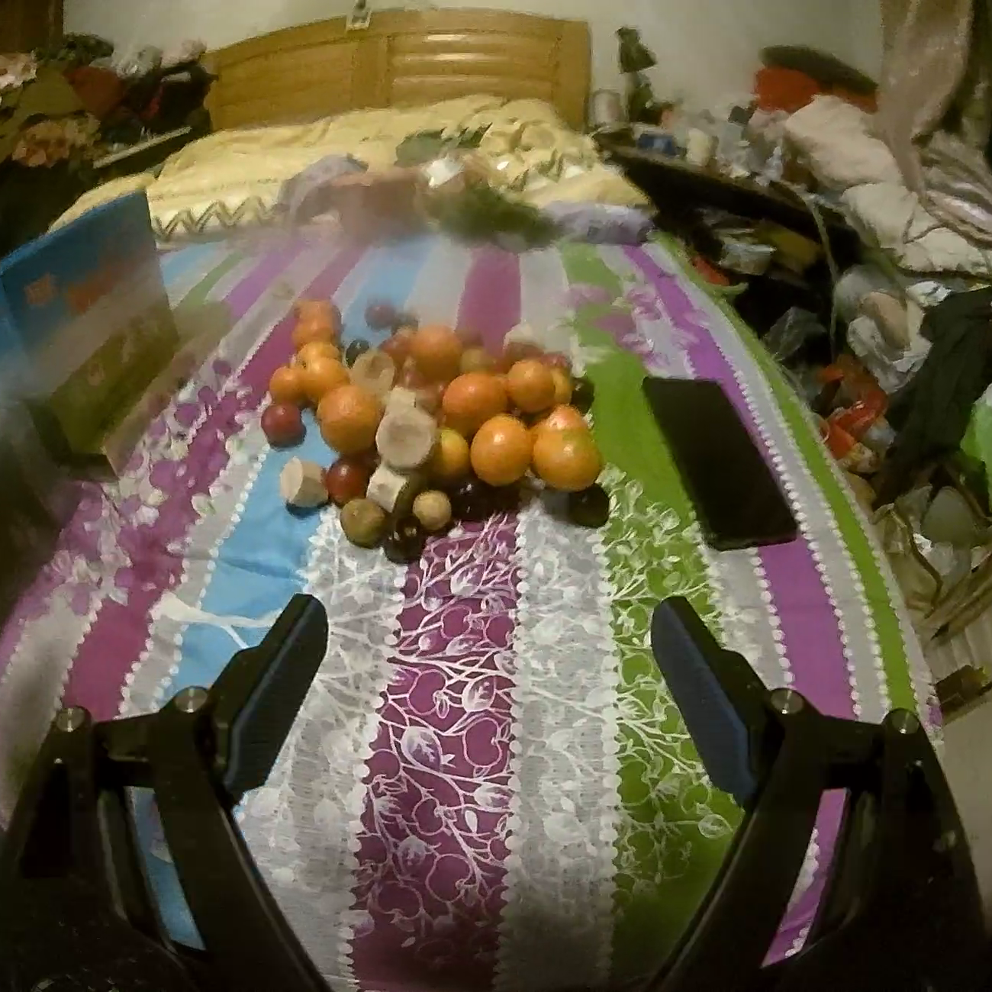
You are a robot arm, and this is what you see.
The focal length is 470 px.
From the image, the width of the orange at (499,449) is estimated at 1.4 inches.
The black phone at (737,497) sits 11.0 inches from the camera.
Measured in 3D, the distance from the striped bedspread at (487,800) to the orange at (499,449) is 7.1 inches.
